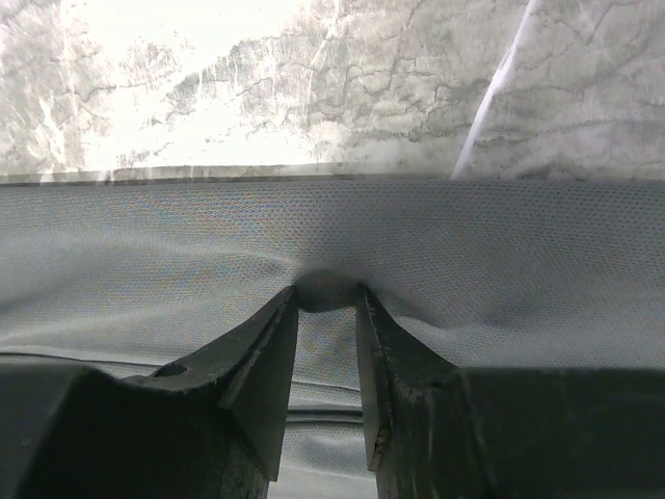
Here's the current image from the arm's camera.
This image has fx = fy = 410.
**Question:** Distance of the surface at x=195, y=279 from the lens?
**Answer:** The estimated depth of the surface at x=195, y=279 from the camera is 0.154 m.

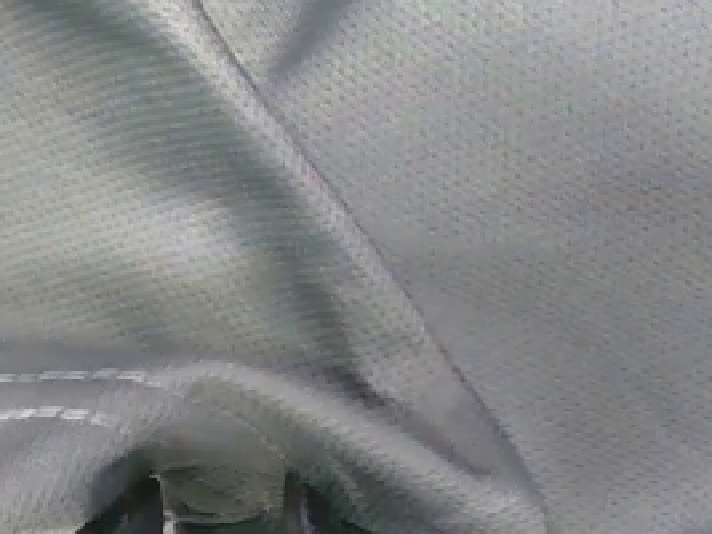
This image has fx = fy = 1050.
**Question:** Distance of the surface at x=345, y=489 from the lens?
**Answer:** The estimated depth of the surface at x=345, y=489 from the camera is 0.143 m.

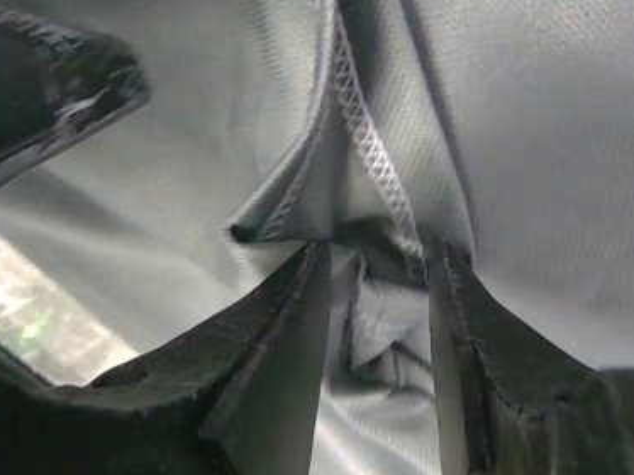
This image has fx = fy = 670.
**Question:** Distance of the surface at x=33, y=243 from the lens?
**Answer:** The estimated depth of the surface at x=33, y=243 from the camera is 0.239 m.

